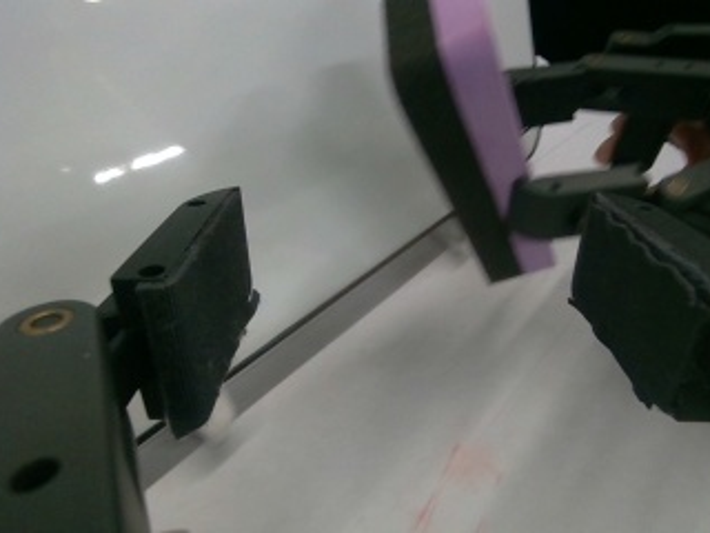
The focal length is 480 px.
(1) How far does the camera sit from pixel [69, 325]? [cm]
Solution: 7.0 cm.
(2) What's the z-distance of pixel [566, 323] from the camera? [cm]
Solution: It's roughly 27.4 cm from the lens.
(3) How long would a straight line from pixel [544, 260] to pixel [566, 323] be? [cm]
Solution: Close to 11.1 cm.
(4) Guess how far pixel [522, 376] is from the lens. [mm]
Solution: Looks like 244 mm.
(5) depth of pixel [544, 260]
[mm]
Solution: About 182 mm.
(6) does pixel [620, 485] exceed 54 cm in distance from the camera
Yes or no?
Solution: no
